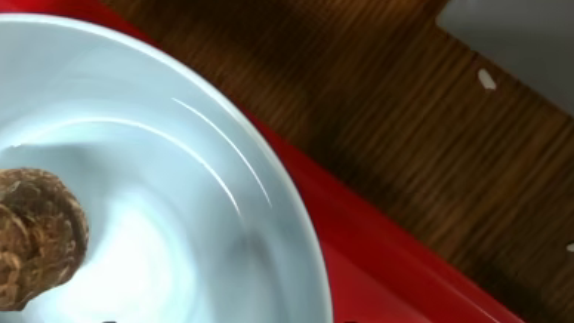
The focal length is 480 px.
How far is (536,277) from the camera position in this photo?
13.7 centimetres

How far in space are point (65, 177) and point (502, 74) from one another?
11.9 centimetres

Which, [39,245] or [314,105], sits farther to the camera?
[314,105]

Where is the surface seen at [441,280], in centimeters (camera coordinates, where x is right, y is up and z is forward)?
(3.7, -2.9, 12.1)

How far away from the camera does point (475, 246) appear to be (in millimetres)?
136

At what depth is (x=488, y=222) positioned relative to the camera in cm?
13.6

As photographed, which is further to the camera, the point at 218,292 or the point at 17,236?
the point at 218,292

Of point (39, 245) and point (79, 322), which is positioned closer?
point (39, 245)

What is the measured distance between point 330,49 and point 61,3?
7.3 cm

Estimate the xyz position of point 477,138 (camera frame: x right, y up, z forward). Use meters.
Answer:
(0.050, 0.006, 0.134)

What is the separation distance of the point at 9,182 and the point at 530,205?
5.35 inches

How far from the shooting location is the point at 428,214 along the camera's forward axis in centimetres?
13.5

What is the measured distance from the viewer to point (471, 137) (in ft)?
0.441

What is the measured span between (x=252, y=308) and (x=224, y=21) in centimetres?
7.7

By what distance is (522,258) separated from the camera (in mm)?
136

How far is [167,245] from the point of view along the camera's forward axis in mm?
128

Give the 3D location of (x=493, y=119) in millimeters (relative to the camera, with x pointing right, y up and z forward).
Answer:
(54, 11, 134)

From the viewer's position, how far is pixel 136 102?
11.2cm

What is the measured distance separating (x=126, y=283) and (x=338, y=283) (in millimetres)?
59

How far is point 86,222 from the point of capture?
12.4 centimetres

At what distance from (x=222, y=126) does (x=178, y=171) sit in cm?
3.0
